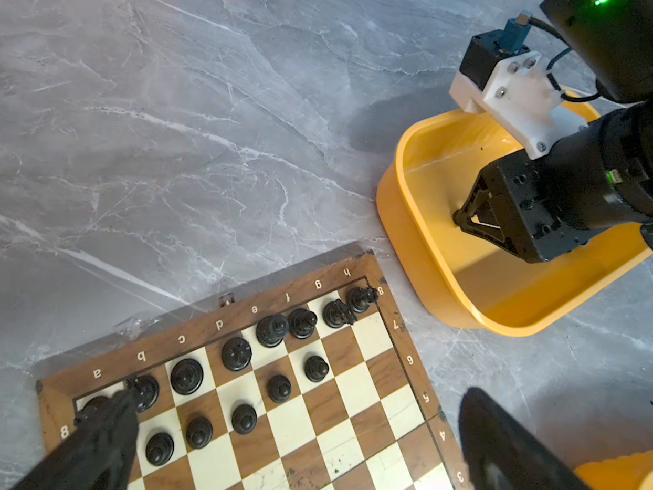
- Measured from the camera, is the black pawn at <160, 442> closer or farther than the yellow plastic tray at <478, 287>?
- Closer.
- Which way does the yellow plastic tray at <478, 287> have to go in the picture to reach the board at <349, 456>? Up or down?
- Down.
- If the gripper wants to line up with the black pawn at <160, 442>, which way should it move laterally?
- Left.
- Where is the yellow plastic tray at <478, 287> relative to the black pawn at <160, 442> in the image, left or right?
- Right.
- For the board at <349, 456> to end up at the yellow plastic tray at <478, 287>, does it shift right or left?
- Right.
